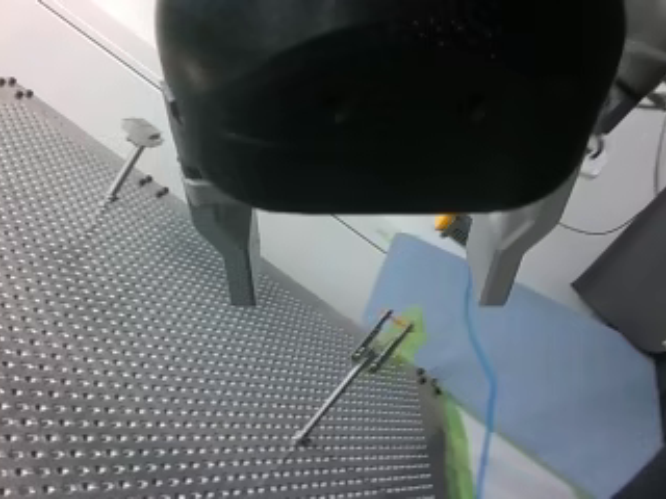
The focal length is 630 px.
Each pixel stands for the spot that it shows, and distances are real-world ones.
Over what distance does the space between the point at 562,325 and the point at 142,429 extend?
3.764 ft

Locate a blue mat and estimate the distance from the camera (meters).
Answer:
[544,383], 1.285 meters

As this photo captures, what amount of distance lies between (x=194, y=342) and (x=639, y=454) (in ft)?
3.190

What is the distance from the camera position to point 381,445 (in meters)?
0.733

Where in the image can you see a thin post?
(342, 383)

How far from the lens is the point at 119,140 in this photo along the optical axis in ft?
4.705

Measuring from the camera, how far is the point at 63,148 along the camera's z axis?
0.865 meters

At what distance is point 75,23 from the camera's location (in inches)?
54.55

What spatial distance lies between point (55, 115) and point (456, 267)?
35.44 inches

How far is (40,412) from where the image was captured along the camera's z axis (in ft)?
1.467

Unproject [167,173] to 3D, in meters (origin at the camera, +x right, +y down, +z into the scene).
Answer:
(-0.377, -0.173, 1.438)

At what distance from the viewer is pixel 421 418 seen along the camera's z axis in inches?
34.44

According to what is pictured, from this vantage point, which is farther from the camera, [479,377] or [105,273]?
[479,377]

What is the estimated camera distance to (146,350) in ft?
1.952

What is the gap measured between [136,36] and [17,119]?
32.78 inches

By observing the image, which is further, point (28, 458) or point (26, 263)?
point (26, 263)

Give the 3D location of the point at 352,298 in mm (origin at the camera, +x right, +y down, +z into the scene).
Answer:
(47, 117, 1501)

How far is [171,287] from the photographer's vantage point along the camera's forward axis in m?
0.729

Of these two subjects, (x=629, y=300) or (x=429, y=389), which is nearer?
(x=429, y=389)
